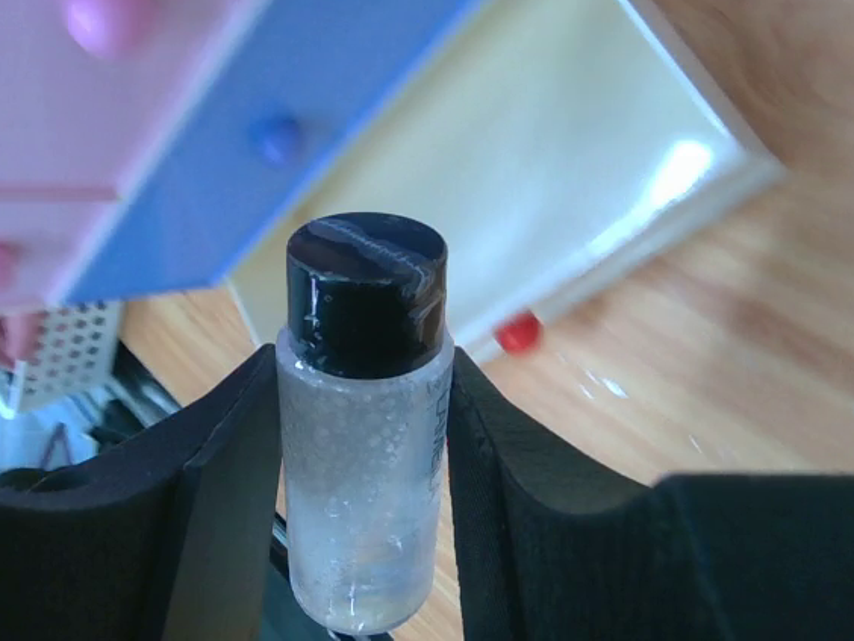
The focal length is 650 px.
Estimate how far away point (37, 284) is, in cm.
24.8
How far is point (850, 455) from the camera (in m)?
0.231
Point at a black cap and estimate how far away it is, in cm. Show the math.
Location: (367, 285)
Edge pixels: (288, 295), (445, 295)
Apparent size = 445 - 288 = 157 px
Actual size: about 2.8 cm
Distance = focal length * actual size / apparent size = 650 * 2.8 / 157 = 11.6 cm
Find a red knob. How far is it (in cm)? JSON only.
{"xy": [518, 331], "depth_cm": 26.6}
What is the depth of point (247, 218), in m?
0.283
